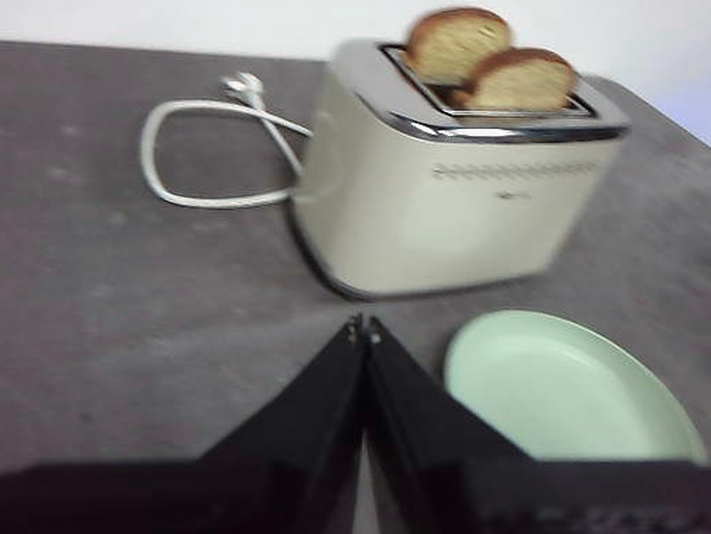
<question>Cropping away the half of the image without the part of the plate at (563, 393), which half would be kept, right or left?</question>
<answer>Right.</answer>
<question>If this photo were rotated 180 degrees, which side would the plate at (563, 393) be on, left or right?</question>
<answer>Left.</answer>
